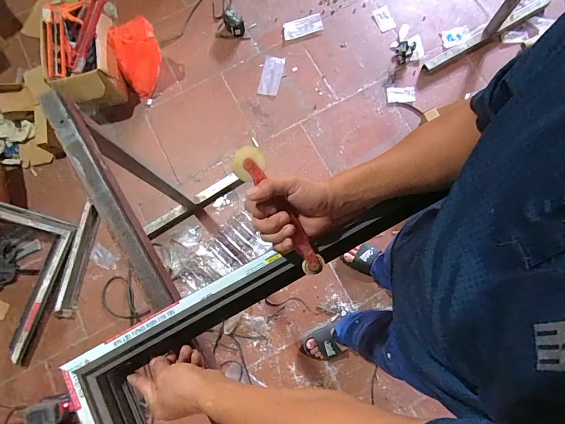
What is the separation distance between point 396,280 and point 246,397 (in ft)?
1.008

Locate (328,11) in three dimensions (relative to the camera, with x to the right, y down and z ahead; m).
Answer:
(0.218, -0.954, 1.580)

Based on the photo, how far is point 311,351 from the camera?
4.122 ft

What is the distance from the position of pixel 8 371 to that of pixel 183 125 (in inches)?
47.95

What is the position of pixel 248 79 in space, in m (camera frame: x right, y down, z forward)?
(-0.154, -0.604, 1.519)

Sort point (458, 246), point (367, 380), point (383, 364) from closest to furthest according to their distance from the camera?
point (458, 246)
point (383, 364)
point (367, 380)

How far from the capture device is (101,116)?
151.2cm

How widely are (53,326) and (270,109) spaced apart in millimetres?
1273

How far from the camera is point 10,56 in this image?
1.592 meters

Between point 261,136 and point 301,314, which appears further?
point 261,136

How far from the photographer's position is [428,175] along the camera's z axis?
0.440m

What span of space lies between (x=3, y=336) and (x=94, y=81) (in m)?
1.076

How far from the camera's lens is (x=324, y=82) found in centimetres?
150.4

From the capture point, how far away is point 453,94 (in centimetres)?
147.0

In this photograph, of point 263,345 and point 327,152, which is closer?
point 263,345

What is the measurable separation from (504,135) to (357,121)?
1198 mm

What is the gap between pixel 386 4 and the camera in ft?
5.177

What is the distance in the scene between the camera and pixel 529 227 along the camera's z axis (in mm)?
267

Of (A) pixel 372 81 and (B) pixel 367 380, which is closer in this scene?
(B) pixel 367 380

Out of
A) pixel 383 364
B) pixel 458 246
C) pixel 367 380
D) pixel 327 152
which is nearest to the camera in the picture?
pixel 458 246

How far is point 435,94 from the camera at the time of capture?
1.472m

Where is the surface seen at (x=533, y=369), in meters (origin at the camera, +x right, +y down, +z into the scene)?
(0.168, 0.106, 0.223)

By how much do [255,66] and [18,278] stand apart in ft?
4.461
